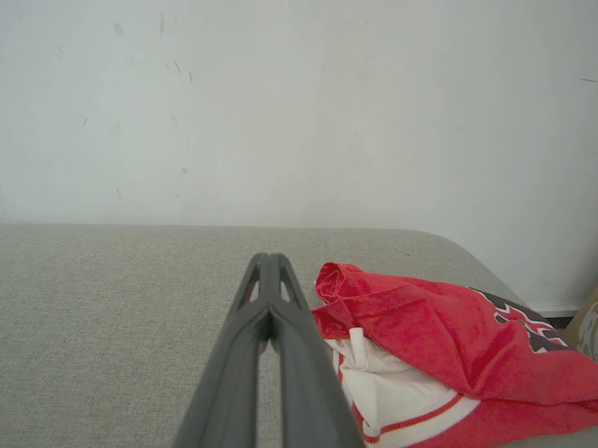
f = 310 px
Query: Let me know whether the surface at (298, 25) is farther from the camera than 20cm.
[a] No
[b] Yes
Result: b
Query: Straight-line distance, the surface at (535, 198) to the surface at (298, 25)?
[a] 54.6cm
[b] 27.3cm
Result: a
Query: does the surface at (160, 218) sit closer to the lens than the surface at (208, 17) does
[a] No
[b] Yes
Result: a
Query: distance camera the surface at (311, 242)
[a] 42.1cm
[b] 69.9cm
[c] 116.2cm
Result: a
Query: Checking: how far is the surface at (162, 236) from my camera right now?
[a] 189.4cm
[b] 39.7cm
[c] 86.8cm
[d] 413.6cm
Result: b
